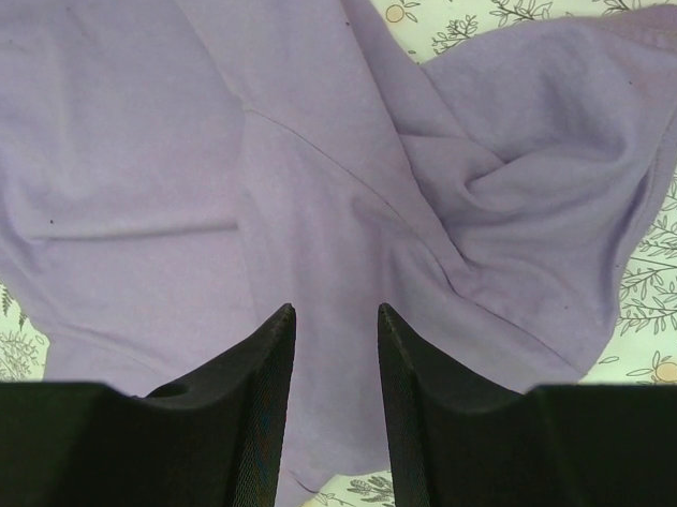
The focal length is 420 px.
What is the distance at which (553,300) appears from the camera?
0.617ft

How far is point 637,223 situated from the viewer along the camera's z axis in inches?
7.22

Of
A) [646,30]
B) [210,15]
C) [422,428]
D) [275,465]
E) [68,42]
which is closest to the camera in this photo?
[422,428]

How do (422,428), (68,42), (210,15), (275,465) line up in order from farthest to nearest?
(68,42)
(210,15)
(275,465)
(422,428)

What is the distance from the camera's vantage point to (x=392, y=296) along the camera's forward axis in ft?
0.659

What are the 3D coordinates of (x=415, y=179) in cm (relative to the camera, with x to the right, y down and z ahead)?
(3.6, -3.5, 19.7)

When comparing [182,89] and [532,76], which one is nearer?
[532,76]

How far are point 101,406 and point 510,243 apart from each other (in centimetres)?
19.5

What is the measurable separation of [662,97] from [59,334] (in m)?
0.381

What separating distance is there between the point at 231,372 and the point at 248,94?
0.175 m

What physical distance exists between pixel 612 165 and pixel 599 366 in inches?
3.84

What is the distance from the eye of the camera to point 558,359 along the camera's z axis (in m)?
0.193

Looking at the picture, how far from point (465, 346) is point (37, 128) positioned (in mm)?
303

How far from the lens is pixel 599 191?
0.569 feet

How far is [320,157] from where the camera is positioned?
19.9 centimetres

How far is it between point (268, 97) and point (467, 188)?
10.9 centimetres

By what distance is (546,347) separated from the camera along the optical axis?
0.635ft

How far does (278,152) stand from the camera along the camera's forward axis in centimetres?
20.4

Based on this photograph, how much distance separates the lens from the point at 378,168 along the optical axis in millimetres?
198

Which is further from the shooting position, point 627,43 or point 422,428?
point 627,43

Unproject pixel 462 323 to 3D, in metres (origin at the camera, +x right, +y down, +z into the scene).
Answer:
(0.059, 0.033, 0.199)

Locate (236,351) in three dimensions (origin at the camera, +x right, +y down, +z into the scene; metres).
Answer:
(-0.024, 0.023, 0.100)

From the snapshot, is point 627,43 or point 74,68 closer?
point 627,43
